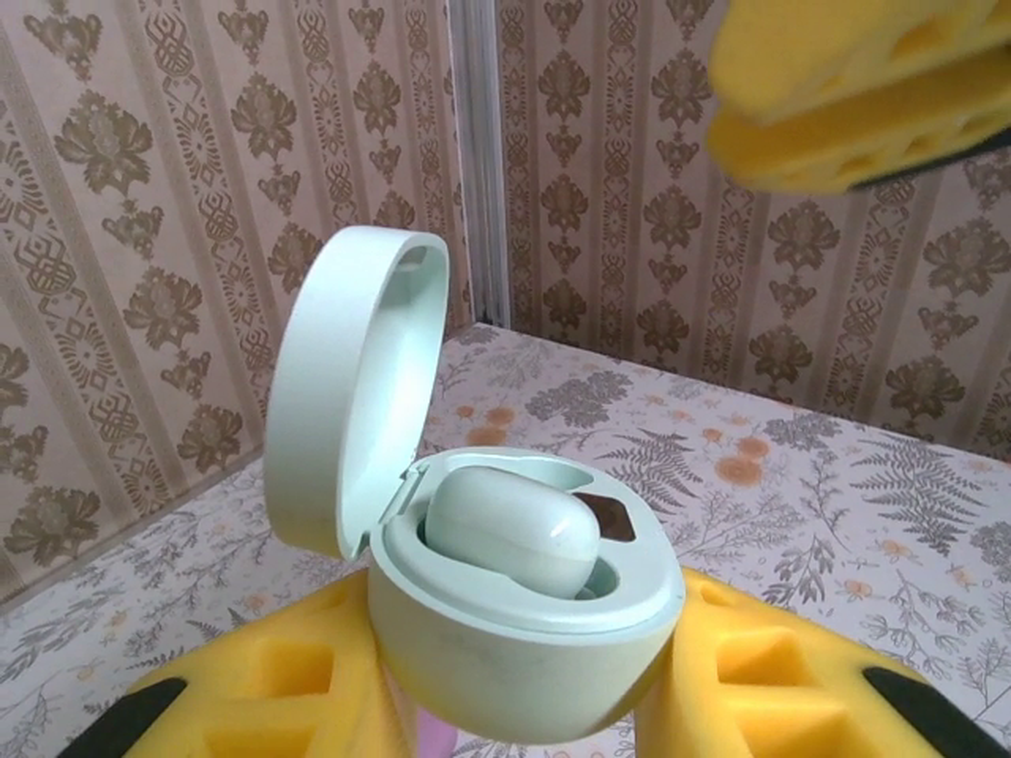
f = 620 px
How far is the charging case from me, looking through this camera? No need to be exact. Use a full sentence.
The distance from the camera to the charging case is 2 inches.
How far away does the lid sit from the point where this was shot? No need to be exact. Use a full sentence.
From the viewpoint of this photo, the lid is 2 inches away.
